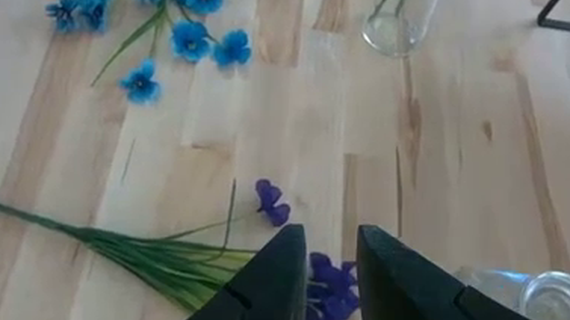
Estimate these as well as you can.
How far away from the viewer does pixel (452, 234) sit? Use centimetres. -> 37.5 cm.
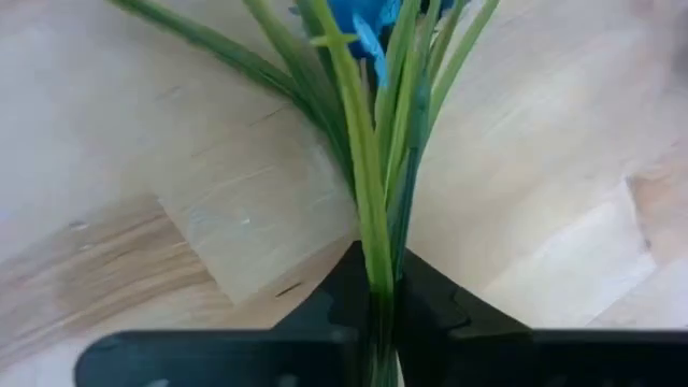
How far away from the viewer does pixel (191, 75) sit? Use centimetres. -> 9.7 cm.
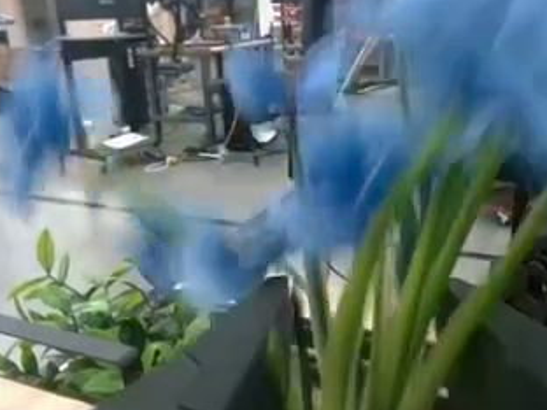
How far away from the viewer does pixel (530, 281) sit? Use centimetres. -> 36.5 cm.
